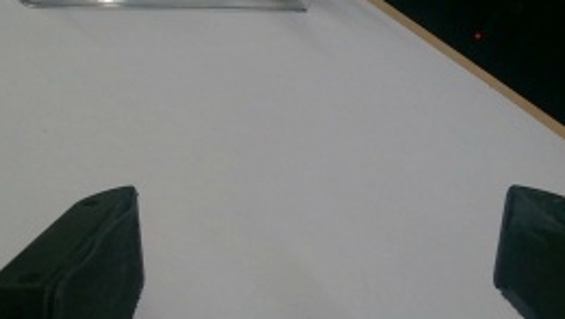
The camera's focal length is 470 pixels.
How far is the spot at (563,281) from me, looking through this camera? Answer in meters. About 0.078 meters.
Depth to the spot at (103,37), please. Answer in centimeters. 29.6 centimeters, roughly.
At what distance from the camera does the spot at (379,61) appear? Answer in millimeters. Around 413 millimeters.
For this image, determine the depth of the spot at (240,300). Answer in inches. 7.1 inches or so.
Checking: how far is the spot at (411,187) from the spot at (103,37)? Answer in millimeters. The distance is about 210 millimeters.
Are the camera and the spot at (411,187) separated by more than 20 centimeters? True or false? True
